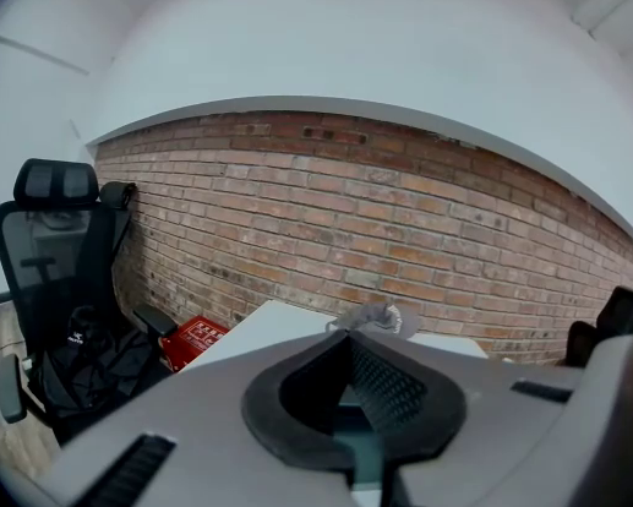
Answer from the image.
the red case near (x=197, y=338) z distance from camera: 0.713m
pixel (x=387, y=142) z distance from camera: 0.517m
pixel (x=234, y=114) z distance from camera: 0.643m
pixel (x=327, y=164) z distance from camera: 0.582m
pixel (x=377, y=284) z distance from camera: 0.603m
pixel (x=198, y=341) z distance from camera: 0.703m
